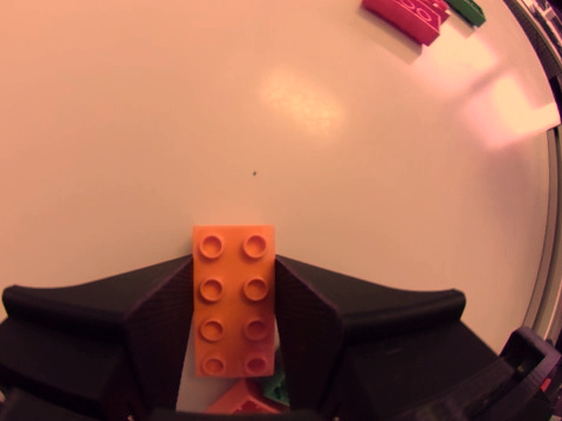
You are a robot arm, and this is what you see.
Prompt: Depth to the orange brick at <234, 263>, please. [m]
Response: 0.100 m.

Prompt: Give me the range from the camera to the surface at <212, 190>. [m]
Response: 0.116 m.

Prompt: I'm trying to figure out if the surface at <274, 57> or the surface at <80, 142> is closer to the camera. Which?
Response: The surface at <80, 142>.

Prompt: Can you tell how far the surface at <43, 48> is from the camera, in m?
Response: 0.099 m.

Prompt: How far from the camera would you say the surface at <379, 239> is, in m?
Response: 0.131 m.

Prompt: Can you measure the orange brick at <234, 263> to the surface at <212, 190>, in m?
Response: 0.036 m.

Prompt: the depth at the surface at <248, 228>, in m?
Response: 0.103 m.

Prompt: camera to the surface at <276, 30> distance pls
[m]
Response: 0.133 m.

